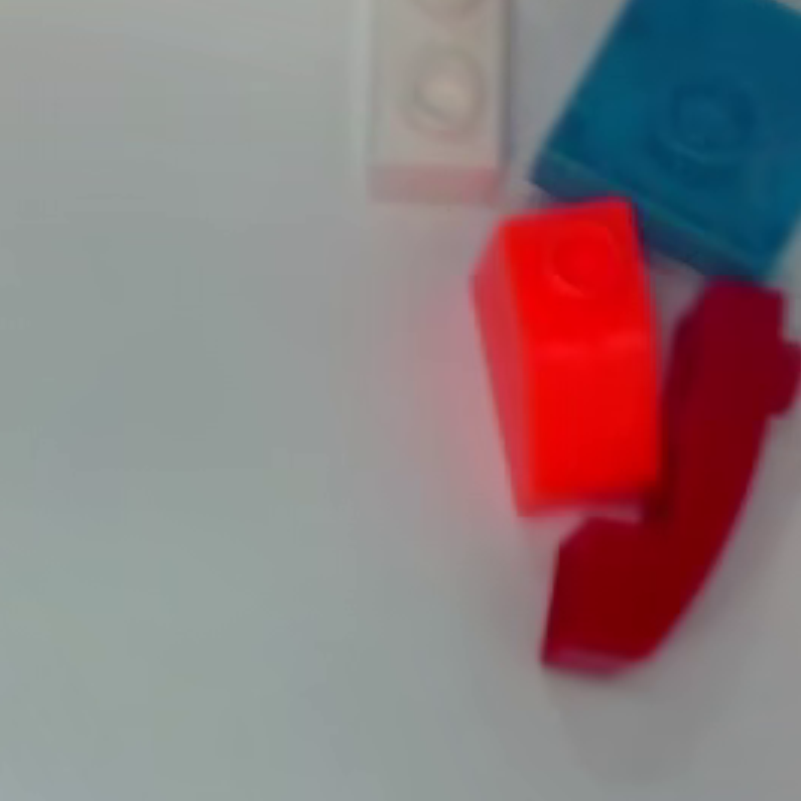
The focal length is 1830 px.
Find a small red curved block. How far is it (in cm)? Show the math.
Location: (630, 581)
Opposite edges: (578, 669), (777, 295)
Span in pixels = sqrt((777 - 578)^2 + (669 - 295)^2) = 424 px
Real span: about 5.0 cm
Depth = focal length * real span / span in pixels = 1830 * 5.0 / 424 = 21.6 cm
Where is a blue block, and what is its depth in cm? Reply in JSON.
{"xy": [711, 113], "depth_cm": 22.7}
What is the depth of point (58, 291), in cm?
23.4
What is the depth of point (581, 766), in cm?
22.3
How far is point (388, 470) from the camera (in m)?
0.230
